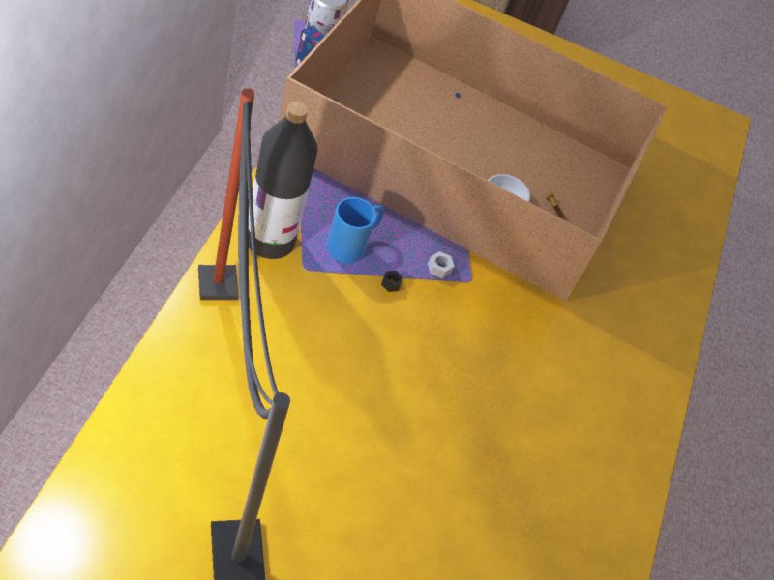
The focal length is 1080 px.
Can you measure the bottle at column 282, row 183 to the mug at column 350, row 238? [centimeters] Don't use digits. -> eighteen centimetres
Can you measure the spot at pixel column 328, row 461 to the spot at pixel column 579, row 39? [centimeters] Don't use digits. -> two hundred thirty-six centimetres
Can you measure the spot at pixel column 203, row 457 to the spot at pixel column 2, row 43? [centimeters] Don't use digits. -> sixty-eight centimetres
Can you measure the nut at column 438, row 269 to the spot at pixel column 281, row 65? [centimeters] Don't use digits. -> one hundred fifty-two centimetres
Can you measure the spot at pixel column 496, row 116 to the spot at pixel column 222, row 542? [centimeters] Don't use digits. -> one hundred six centimetres
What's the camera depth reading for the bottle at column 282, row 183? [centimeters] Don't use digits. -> one hundred sixty-seven centimetres
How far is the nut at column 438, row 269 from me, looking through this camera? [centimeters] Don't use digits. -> one hundred eighty-six centimetres
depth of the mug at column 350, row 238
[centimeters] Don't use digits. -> one hundred eighty centimetres
